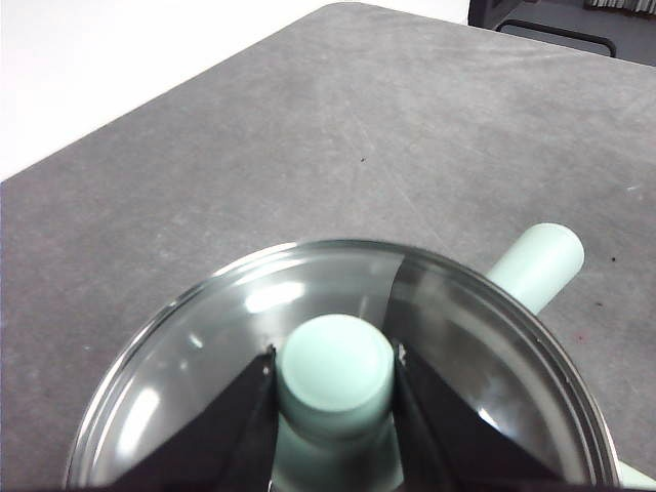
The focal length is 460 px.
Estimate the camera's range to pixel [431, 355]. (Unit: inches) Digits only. 7.4
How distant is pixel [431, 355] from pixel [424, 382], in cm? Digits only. 9.5
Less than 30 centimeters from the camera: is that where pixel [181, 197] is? no
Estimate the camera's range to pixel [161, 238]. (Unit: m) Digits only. 0.407
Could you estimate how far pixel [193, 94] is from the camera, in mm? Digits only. 581
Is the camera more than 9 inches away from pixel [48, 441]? yes
